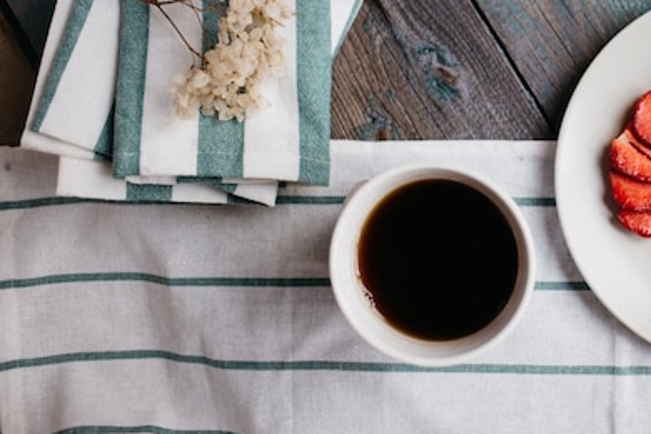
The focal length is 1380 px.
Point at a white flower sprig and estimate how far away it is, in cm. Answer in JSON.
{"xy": [234, 34], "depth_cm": 70.9}
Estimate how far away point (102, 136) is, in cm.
73.1
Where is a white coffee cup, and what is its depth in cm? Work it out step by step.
Location: (371, 297)
Edge pixels: (341, 214), (518, 319)
Apparent size = √((518 − 341)² + (319 − 214)²) = 206 px
Actual size ≈ 10.6 cm
Distance from the camera = focal length × actual size ÷ apparent size = 1380 × 10.6 ÷ 206 = 71.0 cm
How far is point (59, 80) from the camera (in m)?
0.729
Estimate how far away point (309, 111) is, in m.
0.735
